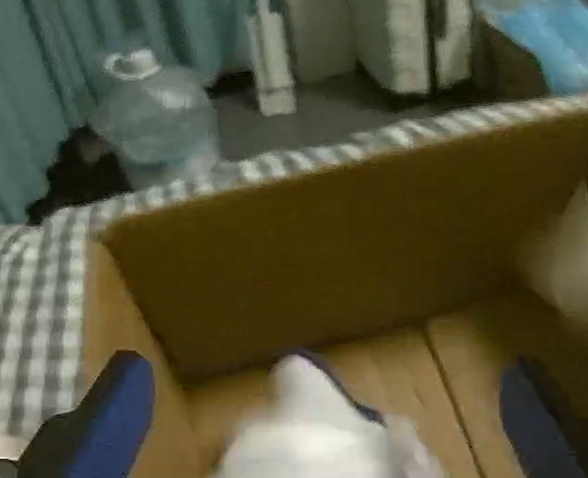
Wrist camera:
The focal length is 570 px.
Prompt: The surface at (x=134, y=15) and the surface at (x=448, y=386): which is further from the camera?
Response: The farther one is the surface at (x=134, y=15).

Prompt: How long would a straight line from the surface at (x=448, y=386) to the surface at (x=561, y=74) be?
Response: The distance is about 1.30 m.

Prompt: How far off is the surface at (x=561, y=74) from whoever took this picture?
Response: Depth: 1.29 m.

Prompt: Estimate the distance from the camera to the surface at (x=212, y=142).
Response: About 1.50 m from the camera.

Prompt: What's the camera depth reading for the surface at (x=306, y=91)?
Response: Its depth is about 2.00 m.

